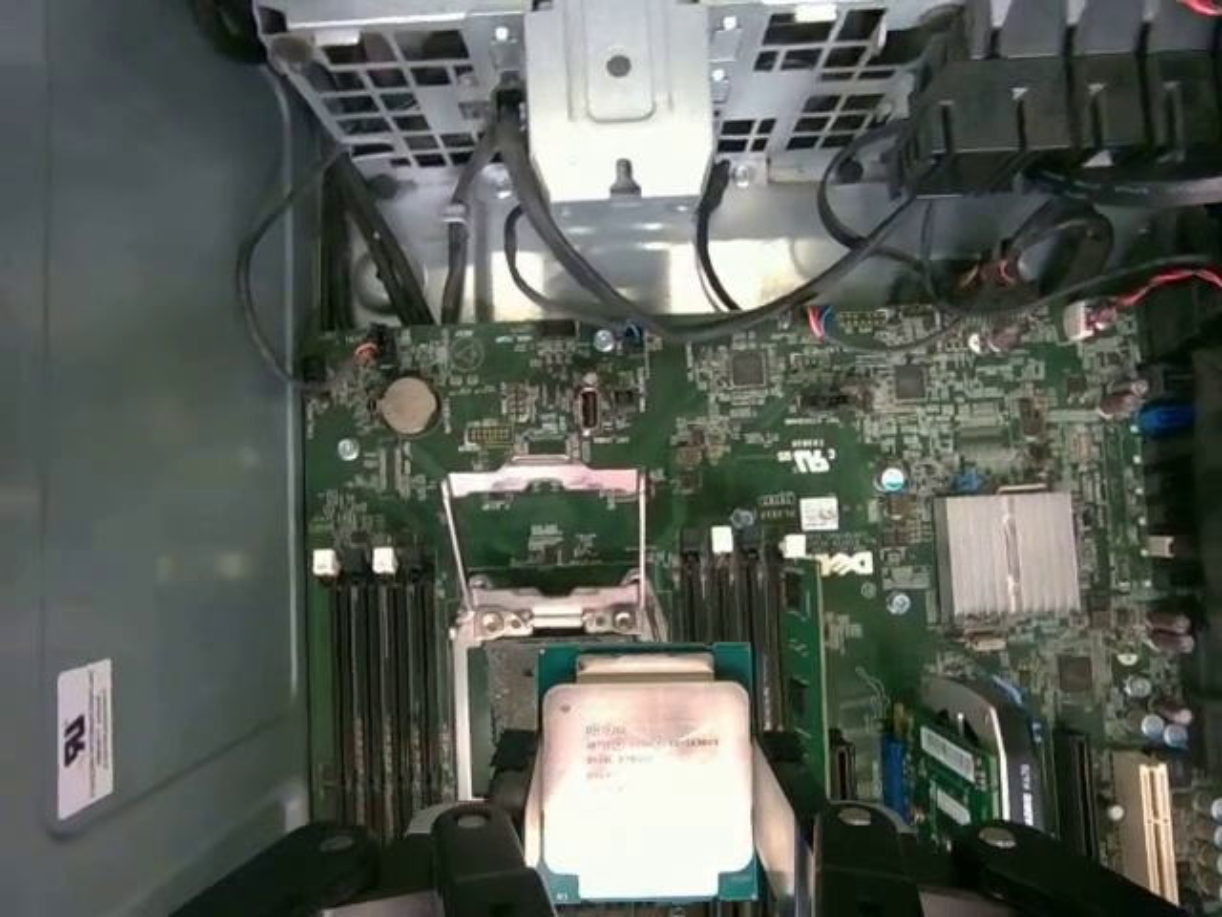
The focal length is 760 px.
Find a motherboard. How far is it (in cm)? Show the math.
Pixel: (919, 530)
Opposite edges: (310, 613), (1177, 607)
Span in the image = √((1177 − 310)² + (613 − 607)²) = 867 px
Real span ≈ 30.6 cm
Distance = focal length × real span / span in the image = 760 × 30.6 / 867 = 26.8 cm
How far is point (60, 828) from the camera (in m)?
0.153
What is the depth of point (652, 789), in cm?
15.3
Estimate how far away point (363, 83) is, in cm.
23.0
